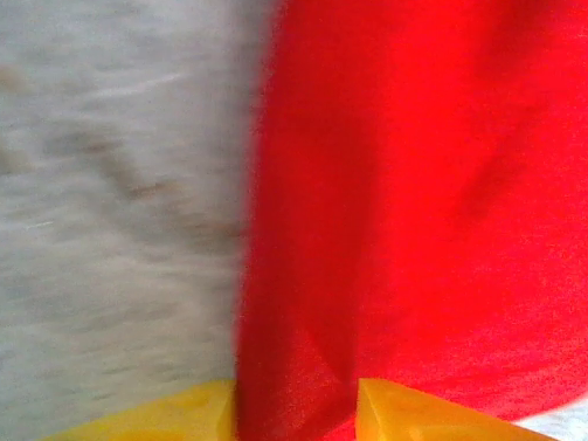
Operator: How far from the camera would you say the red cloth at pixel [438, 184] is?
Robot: The picture puts the red cloth at pixel [438, 184] at a depth of 3.4 inches.
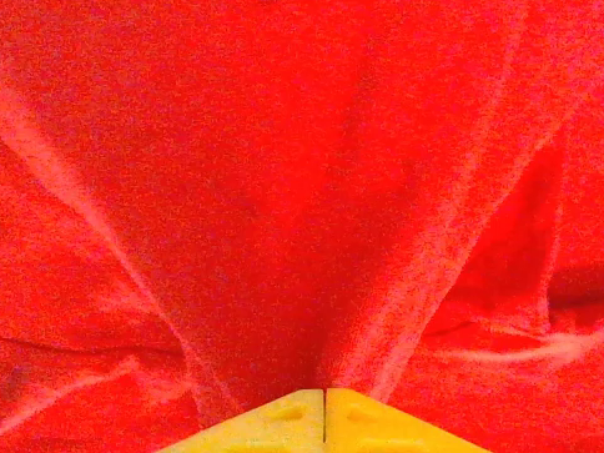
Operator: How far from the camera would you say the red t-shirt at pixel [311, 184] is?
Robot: The picture puts the red t-shirt at pixel [311, 184] at a depth of 5.8 inches.
